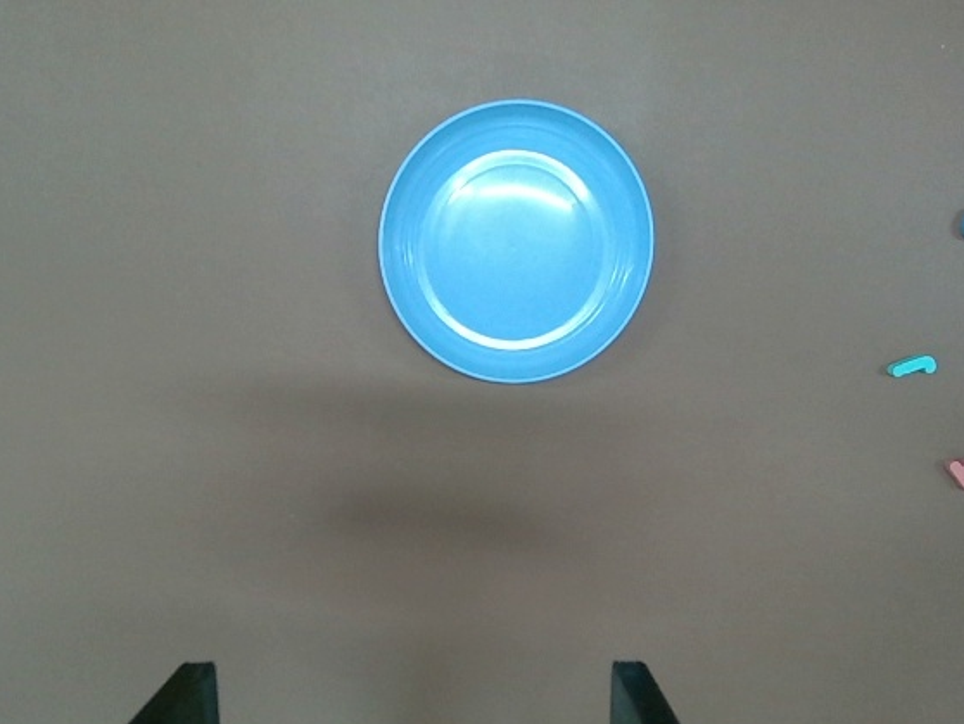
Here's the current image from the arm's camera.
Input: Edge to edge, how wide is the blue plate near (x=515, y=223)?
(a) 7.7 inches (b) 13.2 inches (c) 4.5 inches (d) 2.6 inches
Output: a
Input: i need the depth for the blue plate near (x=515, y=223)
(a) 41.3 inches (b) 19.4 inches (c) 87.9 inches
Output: b
